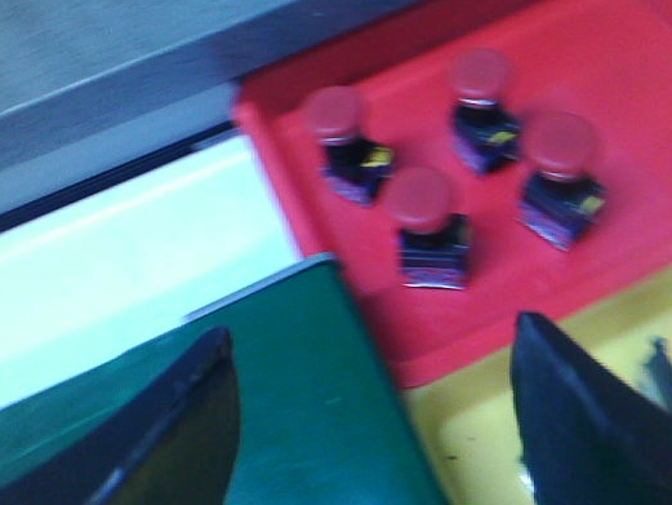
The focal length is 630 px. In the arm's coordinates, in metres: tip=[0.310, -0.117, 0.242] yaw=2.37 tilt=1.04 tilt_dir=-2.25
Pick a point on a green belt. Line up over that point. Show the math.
Green belt: at (307, 419)
Spot straight below the gripper: below the picture
Error right in the picture ≈ -0.058 m
Error up in the picture ≈ 0.048 m
Picture right, in the arm's axes = (cos(yaw), sin(yaw)) = (cos(2.37), sin(2.37)) = (-0.717, 0.697)
Picture up, in the arm's axes = (-sin(yaw), cos(yaw)) = (-0.697, -0.717)
Move = error right · picture right + error up · picture up = -0.058 · (-0.717, 0.697) + 0.048 · (-0.697, -0.717) = (0.008, -0.075) m
Target = tip + move = (0.310, -0.117) + (0.008, -0.075) = (0.318, -0.192) m
Length of the move = √(0.008² + (-0.075)²) = 0.075 m
Lined up before the move (within 0.02 m)? 0.075 ≥ 0.02, so no
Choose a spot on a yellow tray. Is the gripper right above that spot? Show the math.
Yellow tray: at (499, 444)
Spot straight below the gripper: below the picture
Error right in the picture ≈ 0.022 m
Error up in the picture ≈ 0.053 m
Picture right, in the arm's axes = (cos(yaw), sin(yaw)) = (cos(2.37), sin(2.37)) = (-0.717, 0.697)
Picture up, in the arm's axes = (-sin(yaw), cos(yaw)) = (-0.697, -0.717)
Move = error right · picture right + error up · picture up = 0.022 · (-0.717, 0.697) + 0.053 · (-0.697, -0.717) = (-0.053, -0.023) m
Target = tip + move = (0.310, -0.117) + (-0.053, -0.023) = (0.257, -0.140) m
Length of the move = √((-0.053)² + (-0.023)²) = 0.058 m
Lined up (within 0.02 m)? 0.058 ≥ 0.02, so no
